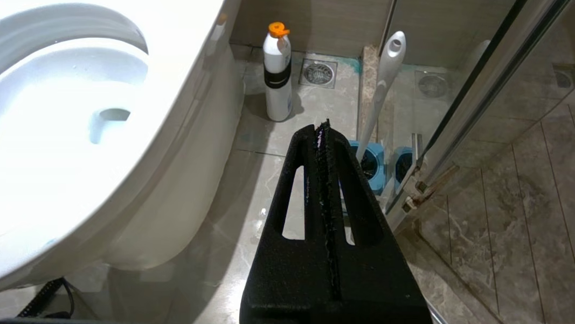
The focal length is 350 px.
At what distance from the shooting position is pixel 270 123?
894mm

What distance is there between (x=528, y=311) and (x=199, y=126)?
0.687 meters

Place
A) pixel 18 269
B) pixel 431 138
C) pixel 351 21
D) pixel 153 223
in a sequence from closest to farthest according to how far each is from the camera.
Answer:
pixel 18 269
pixel 431 138
pixel 153 223
pixel 351 21

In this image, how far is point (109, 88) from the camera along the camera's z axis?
608mm

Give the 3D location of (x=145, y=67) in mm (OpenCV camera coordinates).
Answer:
(-234, -157, 562)

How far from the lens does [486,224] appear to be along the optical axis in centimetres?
74.4

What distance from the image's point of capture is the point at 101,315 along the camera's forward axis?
69.2 cm

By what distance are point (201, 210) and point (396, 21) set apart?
0.624 m

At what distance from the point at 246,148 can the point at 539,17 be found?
687mm

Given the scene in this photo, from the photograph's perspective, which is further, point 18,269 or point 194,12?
point 194,12

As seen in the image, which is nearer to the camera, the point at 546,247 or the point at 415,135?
the point at 415,135

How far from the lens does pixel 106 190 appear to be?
0.354 metres

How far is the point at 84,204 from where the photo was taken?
1.131ft

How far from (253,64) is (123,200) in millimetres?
697

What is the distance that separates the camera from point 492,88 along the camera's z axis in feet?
0.943

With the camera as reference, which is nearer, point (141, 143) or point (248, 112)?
point (141, 143)

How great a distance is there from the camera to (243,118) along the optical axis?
2.957 feet

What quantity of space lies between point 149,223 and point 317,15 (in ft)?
2.156

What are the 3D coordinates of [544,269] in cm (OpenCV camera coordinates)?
(51.0, 21.4, 69.3)

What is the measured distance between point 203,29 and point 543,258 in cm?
77.6

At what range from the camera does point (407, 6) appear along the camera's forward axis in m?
0.760

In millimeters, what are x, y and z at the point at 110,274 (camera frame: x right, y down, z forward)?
(-374, 235, 725)

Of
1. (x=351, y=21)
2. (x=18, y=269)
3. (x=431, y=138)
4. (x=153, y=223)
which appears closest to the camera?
(x=18, y=269)
